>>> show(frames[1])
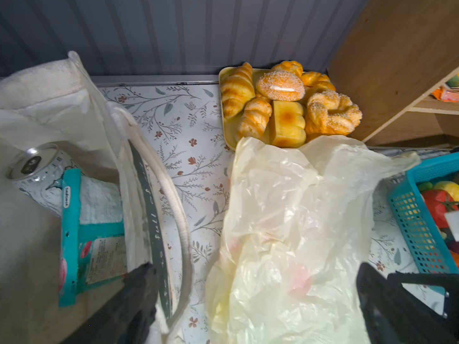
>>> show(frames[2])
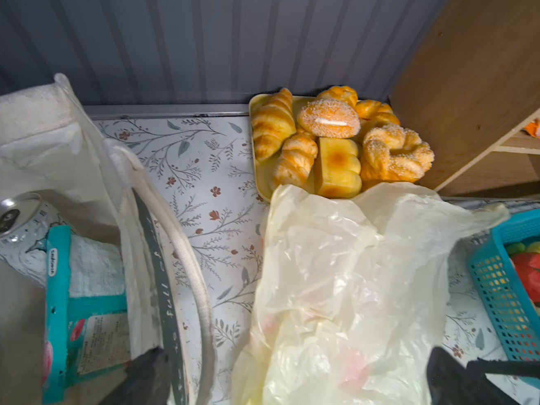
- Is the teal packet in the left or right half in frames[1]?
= left
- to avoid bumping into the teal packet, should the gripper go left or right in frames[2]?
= right
